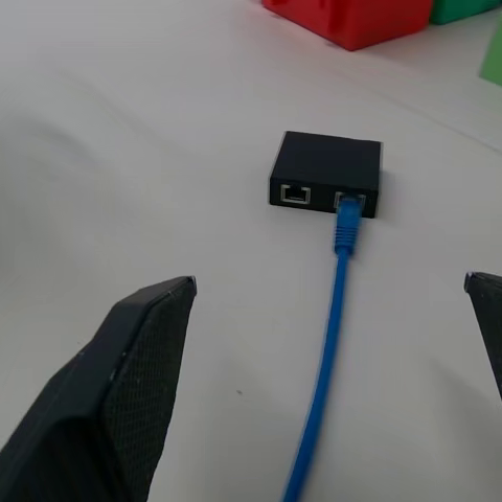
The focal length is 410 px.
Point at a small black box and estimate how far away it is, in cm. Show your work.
Position in the image: (319, 167)
Edge pixels: (274, 167), (379, 180)
Size in the image = sqrt((379 - 274)^2 + (180 - 167)^2) = 106 px
Physical size: about 5.3 cm
Depth = focal length * physical size / size in the image = 410 * 5.3 / 106 = 20.5 cm
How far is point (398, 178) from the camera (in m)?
0.23
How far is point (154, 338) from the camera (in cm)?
7.4
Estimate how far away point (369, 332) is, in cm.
16.1
